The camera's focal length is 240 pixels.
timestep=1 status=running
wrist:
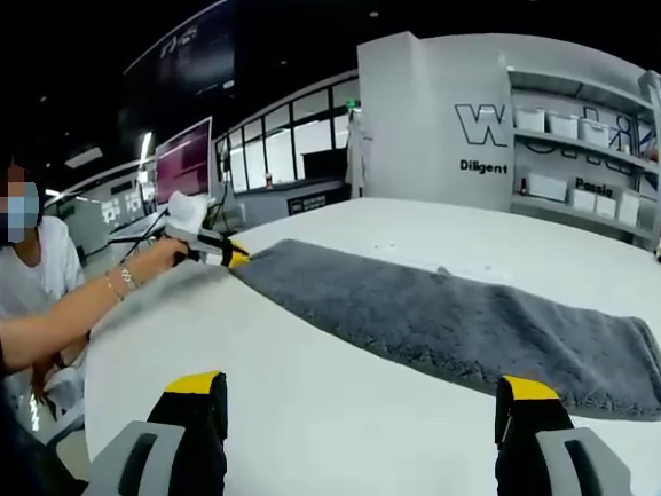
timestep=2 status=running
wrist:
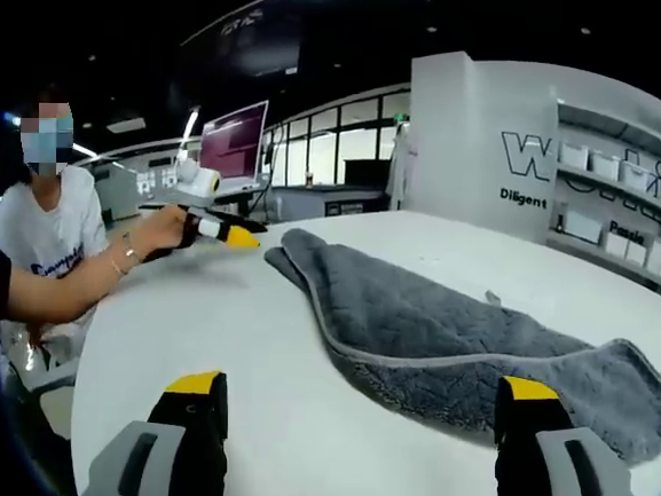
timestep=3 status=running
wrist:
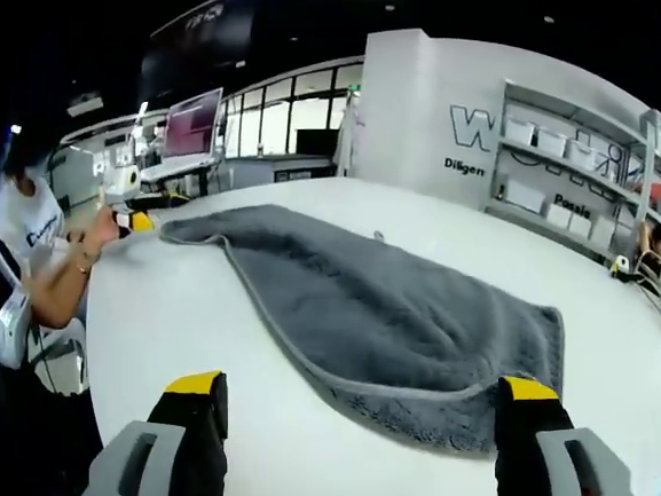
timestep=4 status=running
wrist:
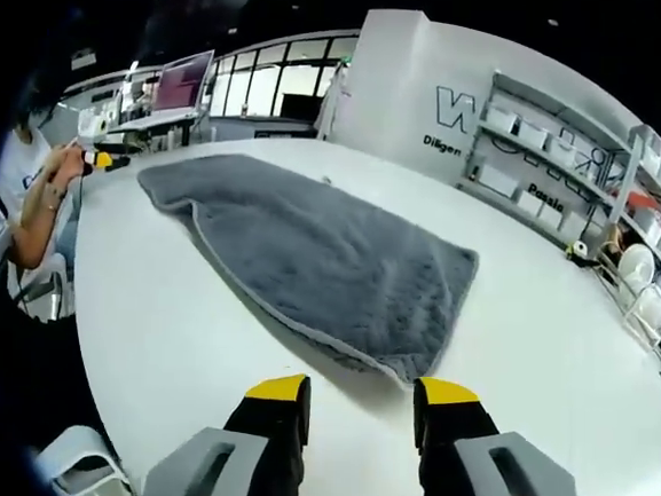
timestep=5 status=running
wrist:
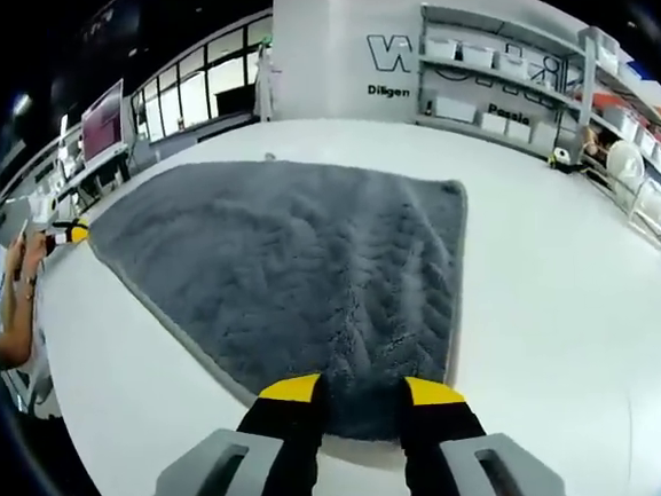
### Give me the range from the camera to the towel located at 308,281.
About 0.6 feet.

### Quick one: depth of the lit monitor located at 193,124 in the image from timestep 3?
About 2.2 feet.

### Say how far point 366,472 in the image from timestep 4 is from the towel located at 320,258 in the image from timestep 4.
About 0.7 feet.

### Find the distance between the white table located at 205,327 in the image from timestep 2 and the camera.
About 0.8 feet.

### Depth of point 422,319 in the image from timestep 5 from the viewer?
About 0.4 feet.

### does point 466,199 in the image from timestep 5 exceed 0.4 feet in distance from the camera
Yes.

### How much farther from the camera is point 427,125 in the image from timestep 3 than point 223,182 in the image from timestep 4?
6.1 feet.

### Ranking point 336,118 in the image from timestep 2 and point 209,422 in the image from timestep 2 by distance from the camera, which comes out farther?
Point 336,118 in the image from timestep 2.

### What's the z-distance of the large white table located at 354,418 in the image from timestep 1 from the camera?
About 0.5 feet.

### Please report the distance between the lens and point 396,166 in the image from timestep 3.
About 8.6 feet.

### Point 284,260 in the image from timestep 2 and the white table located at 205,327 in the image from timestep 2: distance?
About 0.7 feet.

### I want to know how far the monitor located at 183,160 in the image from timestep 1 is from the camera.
About 2.0 feet.

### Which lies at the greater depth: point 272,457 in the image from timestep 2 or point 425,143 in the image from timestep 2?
Point 425,143 in the image from timestep 2.

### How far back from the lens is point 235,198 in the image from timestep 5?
About 1.0 feet.

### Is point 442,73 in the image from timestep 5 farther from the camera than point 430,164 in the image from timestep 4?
No.

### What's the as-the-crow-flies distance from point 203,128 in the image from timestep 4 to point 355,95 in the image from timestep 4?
About 6.0 feet.

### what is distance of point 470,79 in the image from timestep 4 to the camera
About 6.0 feet.

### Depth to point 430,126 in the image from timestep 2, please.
About 7.7 feet.

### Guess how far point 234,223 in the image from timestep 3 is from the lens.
About 1.6 feet.

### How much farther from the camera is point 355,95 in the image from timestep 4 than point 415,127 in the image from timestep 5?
5.5 feet.

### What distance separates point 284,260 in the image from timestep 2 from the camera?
About 1.4 feet.

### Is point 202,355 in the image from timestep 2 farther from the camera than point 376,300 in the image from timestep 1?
No.

